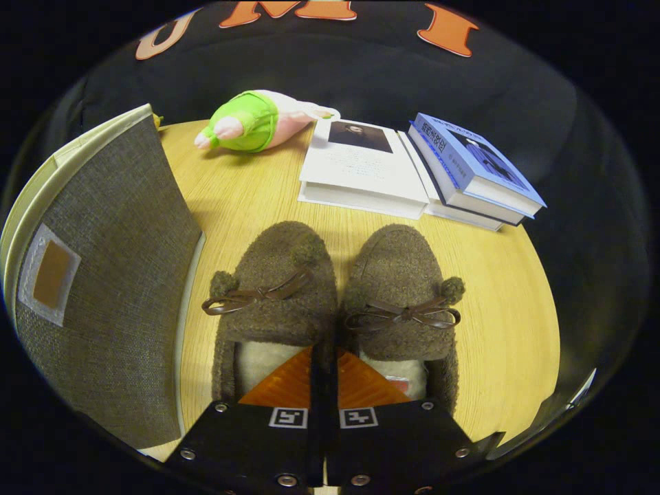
Q1. Next, the distance between point (138, 316) and point (411, 284). Report lengths in centimeters.
A1. 18.3 centimetres

Q2. Next, the distance between point (426, 152) and the counter at (498, 274). Report lengths in centimeters.
A2. 24.8 centimetres

Q3. Next, the distance between point (350, 98) and point (507, 251). Report lengths in centimeters.
A3. 53.9 centimetres

